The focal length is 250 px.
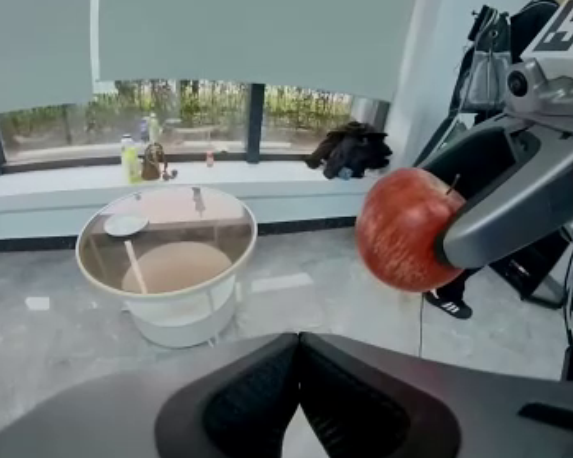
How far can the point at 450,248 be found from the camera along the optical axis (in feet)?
0.334

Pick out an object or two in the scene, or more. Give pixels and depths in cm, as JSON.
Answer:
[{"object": "apple", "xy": [409, 229], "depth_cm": 11.8}]

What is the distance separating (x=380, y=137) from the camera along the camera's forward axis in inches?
65.86

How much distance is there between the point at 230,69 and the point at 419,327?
71.21 inches

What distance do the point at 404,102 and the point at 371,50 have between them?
447mm

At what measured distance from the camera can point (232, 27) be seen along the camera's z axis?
3.650ft

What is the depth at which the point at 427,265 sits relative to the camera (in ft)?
0.385

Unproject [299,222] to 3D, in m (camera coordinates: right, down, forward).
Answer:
(0.094, -0.047, 1.775)

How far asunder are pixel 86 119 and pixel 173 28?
0.830 m

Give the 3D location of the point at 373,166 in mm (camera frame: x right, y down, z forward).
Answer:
(633, -454, 1705)

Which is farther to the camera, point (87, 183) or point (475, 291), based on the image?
point (475, 291)

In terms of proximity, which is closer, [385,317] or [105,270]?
[105,270]

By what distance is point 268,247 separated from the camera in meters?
1.645

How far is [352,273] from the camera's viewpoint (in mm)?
1534

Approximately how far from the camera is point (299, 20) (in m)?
1.177

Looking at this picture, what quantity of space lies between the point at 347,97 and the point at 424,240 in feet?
6.409

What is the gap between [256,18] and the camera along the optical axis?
1118 mm

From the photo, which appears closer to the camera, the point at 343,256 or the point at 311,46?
the point at 311,46
